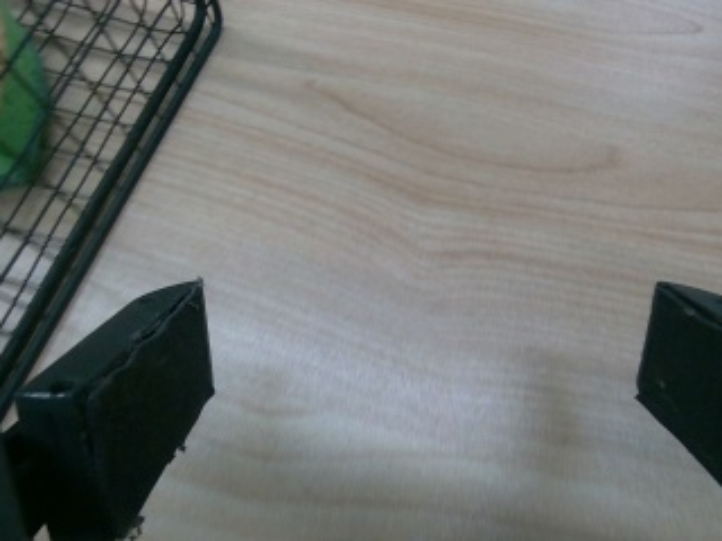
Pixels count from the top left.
camera-nearest of point (x=583, y=46) and point (x=720, y=194) ... point (x=720, y=194)
distance between point (x=720, y=194) and point (x=373, y=192) ... 10.1 cm
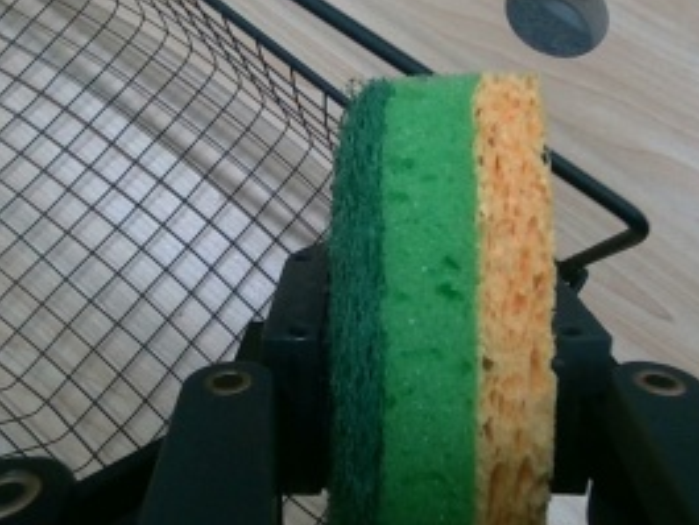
camera-nearest of point (x=692, y=346) and point (x=692, y=1) ... point (x=692, y=346)
distance between point (x=396, y=257) and point (x=692, y=346) ... 21.1 cm
